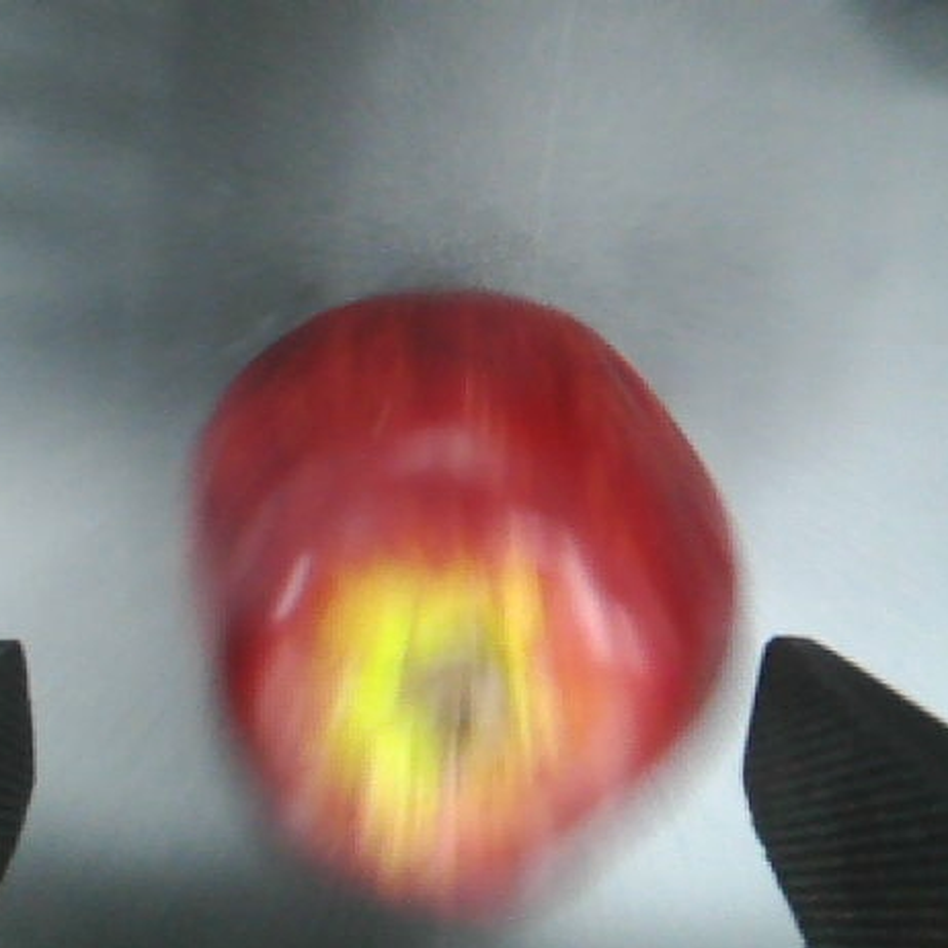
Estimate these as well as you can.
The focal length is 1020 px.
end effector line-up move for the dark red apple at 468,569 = 8 mm to the right; 17 mm up
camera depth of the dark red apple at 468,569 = 118 mm
